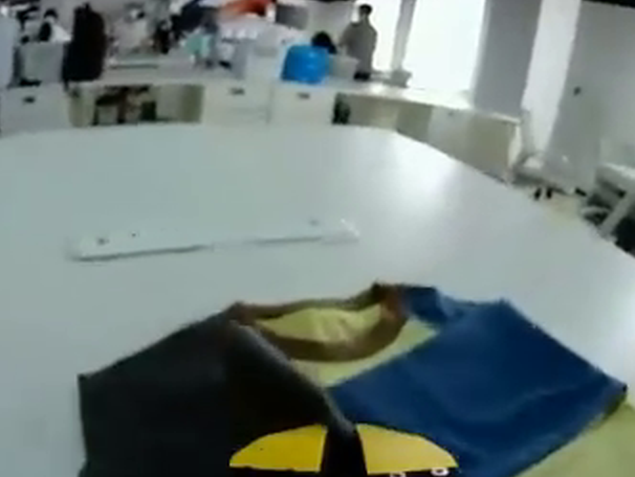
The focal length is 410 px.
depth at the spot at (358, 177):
0.6 metres
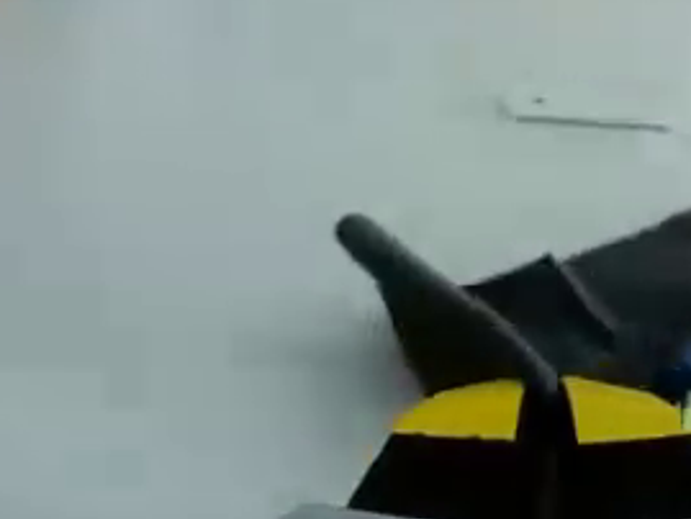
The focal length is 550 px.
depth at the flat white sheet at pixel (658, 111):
0.4 metres
